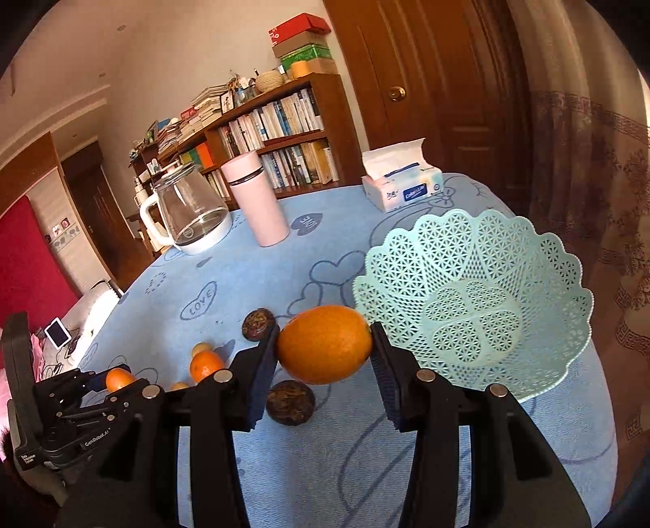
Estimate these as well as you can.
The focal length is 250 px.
Looking at the point at (478,223) and the point at (137,106), the one further back is the point at (137,106).
Seen from the camera, the basket @ (508,252) lies at a depth of 215 millimetres.
Relative to the camera, the point at (369,380) sits at a depth of 193 millimetres.
Of the two, the point at (263,287) and the point at (516,248), the one nearest the camera is the point at (516,248).
The point at (128,260) appears at a camera distance of 3249 millimetres.
Seen from the camera, the point at (506,287) lies at a depth of 209 millimetres.
